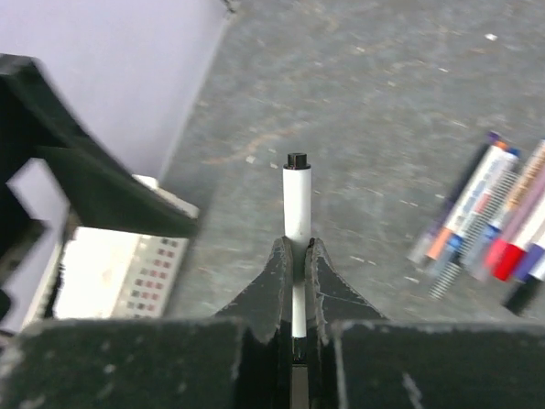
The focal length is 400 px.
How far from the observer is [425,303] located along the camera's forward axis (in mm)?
346

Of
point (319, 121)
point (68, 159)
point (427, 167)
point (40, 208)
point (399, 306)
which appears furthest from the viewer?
point (40, 208)

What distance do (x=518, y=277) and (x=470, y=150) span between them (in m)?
0.127

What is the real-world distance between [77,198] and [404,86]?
353 millimetres

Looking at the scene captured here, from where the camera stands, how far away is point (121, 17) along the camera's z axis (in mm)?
662

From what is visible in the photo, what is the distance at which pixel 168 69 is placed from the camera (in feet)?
2.422

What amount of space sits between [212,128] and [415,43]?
1.081 ft

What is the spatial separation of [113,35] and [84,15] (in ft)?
0.158

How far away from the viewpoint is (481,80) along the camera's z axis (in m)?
0.380

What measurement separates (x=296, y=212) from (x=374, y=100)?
1.180ft

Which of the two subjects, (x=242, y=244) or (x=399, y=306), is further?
(x=242, y=244)

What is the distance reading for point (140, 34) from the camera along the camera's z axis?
2.263 ft

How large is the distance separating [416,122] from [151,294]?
39.8cm

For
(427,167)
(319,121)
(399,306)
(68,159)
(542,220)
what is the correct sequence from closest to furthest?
1. (68,159)
2. (542,220)
3. (399,306)
4. (427,167)
5. (319,121)

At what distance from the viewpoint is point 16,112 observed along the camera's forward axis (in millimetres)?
203

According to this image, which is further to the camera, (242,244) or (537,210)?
(242,244)

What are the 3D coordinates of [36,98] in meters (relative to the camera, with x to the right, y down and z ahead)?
(-0.113, -0.051, 0.200)

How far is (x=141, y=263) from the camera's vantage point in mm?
525

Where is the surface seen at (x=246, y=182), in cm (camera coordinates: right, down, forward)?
(-3.4, -2.9, 54.3)

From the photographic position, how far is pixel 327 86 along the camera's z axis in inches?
20.07

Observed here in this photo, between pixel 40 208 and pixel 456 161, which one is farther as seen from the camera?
pixel 40 208

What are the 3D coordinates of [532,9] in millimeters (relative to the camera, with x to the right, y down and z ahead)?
(259, -194, 370)

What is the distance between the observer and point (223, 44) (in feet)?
2.299
